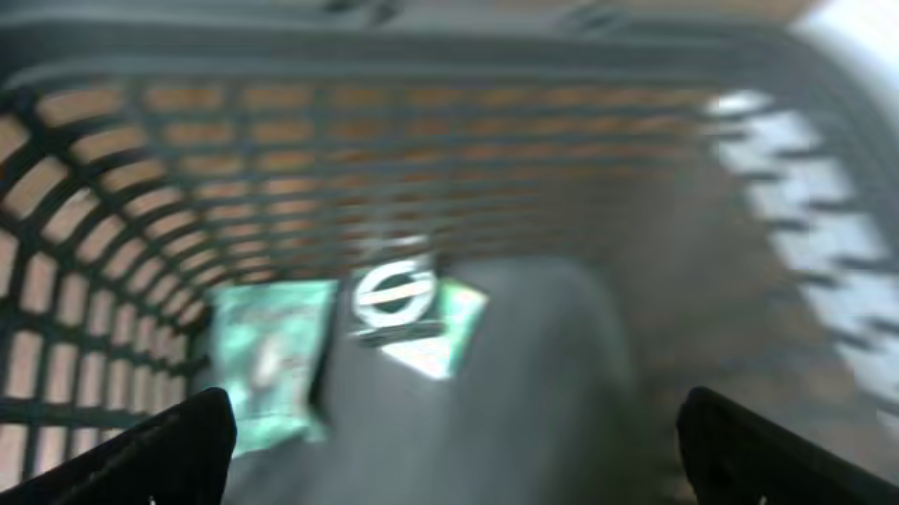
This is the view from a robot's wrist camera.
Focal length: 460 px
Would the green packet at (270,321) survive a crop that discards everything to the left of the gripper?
no
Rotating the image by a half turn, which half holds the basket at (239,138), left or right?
right
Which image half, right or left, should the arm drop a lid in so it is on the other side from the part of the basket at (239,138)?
right
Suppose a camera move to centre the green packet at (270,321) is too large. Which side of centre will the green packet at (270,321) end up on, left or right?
right
